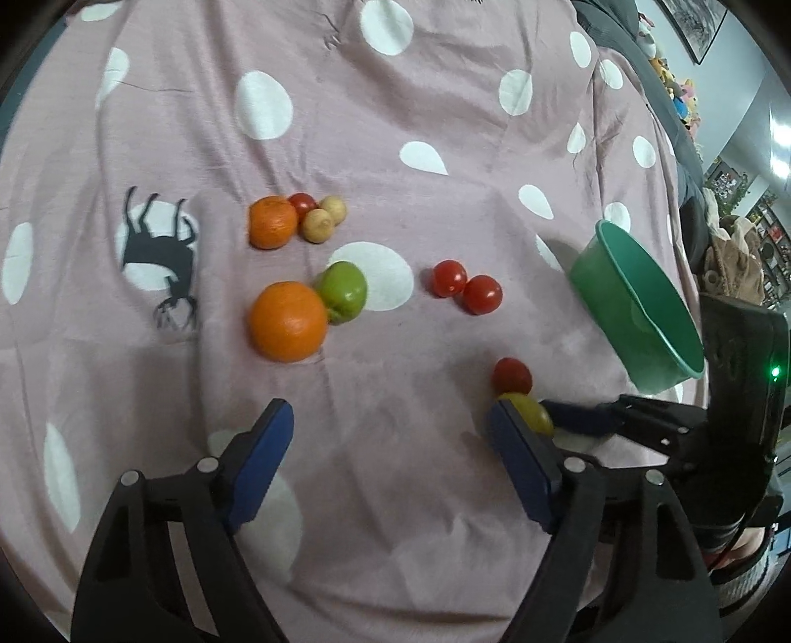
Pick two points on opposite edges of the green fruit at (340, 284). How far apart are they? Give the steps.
Actual span ≈ 3.7 cm
Edges: (332, 264), (354, 318)
Apparent span = √((354 − 332)² + (318 − 264)²) = 58 px
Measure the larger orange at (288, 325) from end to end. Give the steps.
Actual span ≈ 4.3 cm
Edges: (285, 282), (291, 361)
Apparent span = √((291 − 285)² + (361 − 282)²) = 79 px
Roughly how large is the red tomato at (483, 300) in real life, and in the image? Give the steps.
Actual span ≈ 3.0 cm
Edges: (483, 275), (483, 314)
Apparent span = 314 − 275 = 39 px
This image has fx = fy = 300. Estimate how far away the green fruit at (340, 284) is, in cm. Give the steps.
Depth = focal length × actual span / apparent span = 300 × 3.7 / 58 = 19.1 cm
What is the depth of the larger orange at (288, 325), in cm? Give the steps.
Depth = focal length × actual span / apparent span = 300 × 4.3 / 79 = 16.3 cm
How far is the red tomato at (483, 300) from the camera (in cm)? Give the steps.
Depth = focal length × actual span / apparent span = 300 × 3.0 / 39 = 23.1 cm
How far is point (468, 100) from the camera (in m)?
0.289
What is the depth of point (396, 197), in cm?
27.6
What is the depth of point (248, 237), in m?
0.195
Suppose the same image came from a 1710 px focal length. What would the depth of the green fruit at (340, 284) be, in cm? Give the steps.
Depth = focal length × actual span / apparent span = 1710 × 3.7 / 58 = 109.1 cm
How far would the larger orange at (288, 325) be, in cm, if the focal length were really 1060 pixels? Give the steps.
Depth = focal length × actual span / apparent span = 1060 × 4.3 / 79 = 57.7 cm
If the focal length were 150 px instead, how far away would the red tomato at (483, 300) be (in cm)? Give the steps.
Depth = focal length × actual span / apparent span = 150 × 3.0 / 39 = 11.5 cm
